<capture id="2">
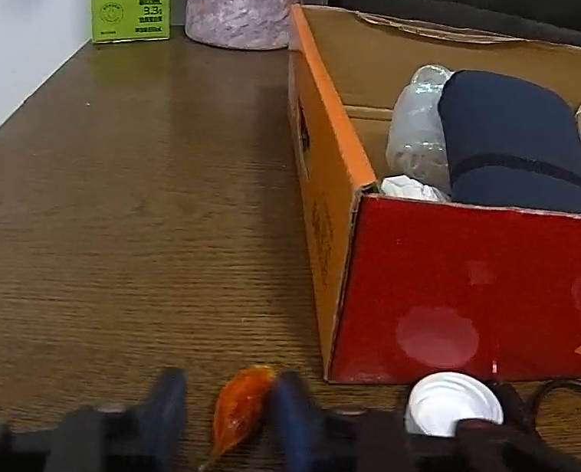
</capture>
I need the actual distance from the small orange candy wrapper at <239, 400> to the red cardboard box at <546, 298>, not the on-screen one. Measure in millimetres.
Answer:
96 mm or so.
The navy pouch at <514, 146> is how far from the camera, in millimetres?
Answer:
Roughly 225 mm from the viewpoint.
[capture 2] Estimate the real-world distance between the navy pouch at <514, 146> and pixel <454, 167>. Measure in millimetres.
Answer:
~28 mm
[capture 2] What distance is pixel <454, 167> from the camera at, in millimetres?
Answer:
It's 229 mm away.
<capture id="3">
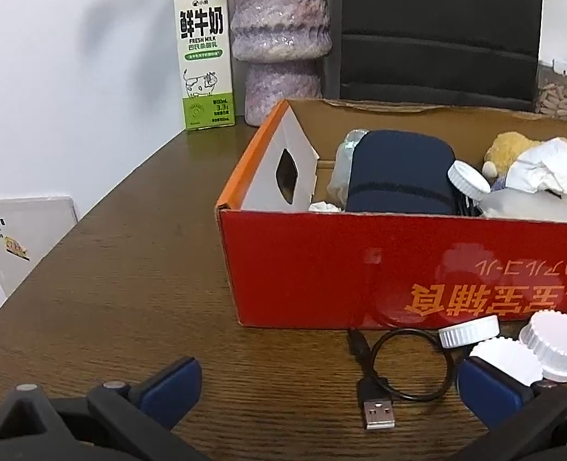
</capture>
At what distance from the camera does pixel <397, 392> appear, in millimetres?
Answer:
Approximately 163 mm.
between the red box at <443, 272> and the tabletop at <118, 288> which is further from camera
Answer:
That's the tabletop.
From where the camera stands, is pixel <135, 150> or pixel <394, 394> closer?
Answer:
Pixel <394, 394>, it seems.
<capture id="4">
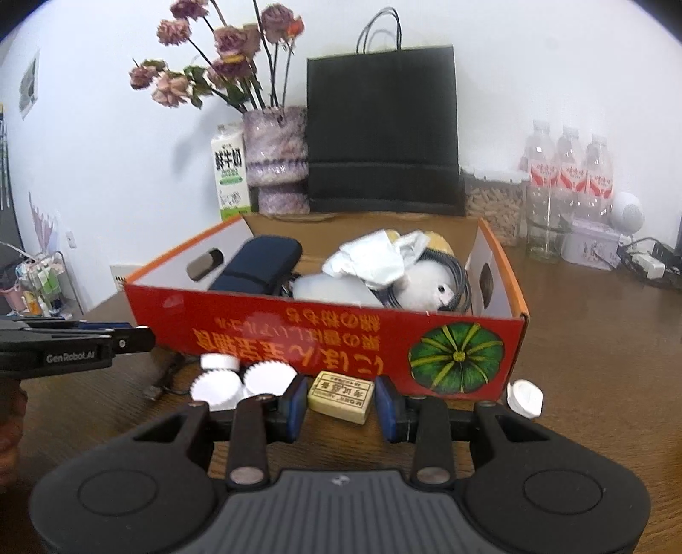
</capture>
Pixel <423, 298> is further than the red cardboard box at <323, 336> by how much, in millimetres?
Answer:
Just about 66 mm.
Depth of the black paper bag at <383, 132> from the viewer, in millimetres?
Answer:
The black paper bag at <383, 132> sits about 445 mm away.
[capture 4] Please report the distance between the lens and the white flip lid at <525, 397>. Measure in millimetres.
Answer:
Its depth is about 179 mm.
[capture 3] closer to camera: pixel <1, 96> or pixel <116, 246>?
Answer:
Pixel <116, 246> is in front.
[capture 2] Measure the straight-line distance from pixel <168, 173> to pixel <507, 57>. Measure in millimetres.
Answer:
That's roughly 231 mm.
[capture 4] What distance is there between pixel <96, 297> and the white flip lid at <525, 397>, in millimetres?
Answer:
Around 1694 mm.
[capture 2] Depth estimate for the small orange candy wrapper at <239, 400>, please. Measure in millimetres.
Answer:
163 mm, roughly.
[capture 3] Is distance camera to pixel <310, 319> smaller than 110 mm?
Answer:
Nope
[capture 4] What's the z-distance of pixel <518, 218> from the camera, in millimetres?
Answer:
It's 441 mm away.
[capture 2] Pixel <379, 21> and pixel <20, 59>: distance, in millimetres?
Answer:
approx 453 mm
